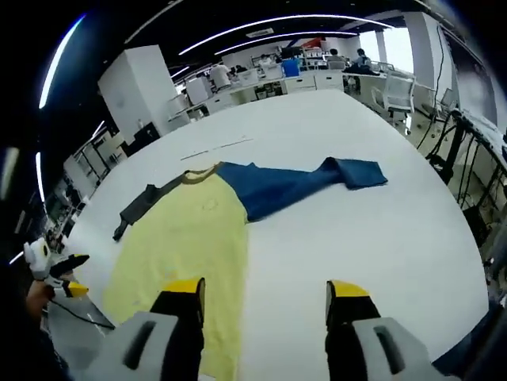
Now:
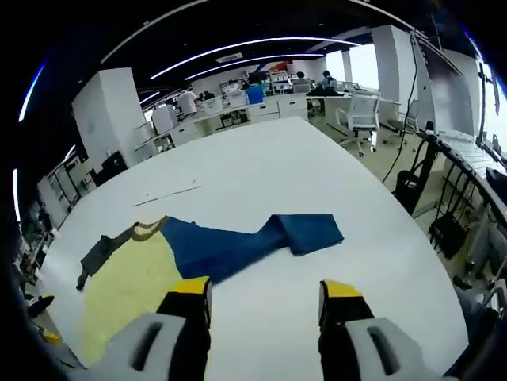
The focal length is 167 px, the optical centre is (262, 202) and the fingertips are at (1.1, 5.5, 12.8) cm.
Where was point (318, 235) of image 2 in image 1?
[367, 176]
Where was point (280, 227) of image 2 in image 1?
[335, 167]
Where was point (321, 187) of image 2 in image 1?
[365, 143]
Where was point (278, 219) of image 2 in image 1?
[334, 160]
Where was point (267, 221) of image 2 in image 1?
[323, 162]
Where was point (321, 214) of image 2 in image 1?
[368, 161]
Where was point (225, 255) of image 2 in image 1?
[288, 187]
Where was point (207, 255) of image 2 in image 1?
[270, 188]
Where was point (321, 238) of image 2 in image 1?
[370, 178]
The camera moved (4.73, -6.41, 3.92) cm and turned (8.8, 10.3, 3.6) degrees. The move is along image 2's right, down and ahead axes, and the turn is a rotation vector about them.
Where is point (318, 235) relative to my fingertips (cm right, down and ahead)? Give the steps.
Match in image 1: (367, 176)
Lens distortion: too large to triangulate
Depth by eye ≈ 23.6 cm
Right of the camera ≈ 8.4 cm
Down from the camera ≈ 5.0 cm
From the fingertips = (right, down, depth) − fingertips = (8.4, 5.0, 23.6) − (1.1, 5.5, 12.8) = (7.3, -0.5, 10.8) cm
Would the fingertips close on that exact spot? no
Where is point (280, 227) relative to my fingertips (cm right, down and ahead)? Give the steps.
Match in image 1: (335, 167)
Lens distortion: too large to triangulate
Depth by eye ≈ 26.5 cm
Right of the camera = (x − centre x) × depth / focal length = (280 − 262) × 26.5 / 167 = 2.9 cm
Down from the camera = (y − centre y) × depth / focal length = (227 − 202) × 26.5 / 167 = 4.0 cm
From the fingertips = (right, down, depth) − fingertips = (2.9, 4.0, 26.5) − (1.1, 5.5, 12.8) = (1.8, -1.5, 13.7) cm
Would the fingertips close on that exact spot? no
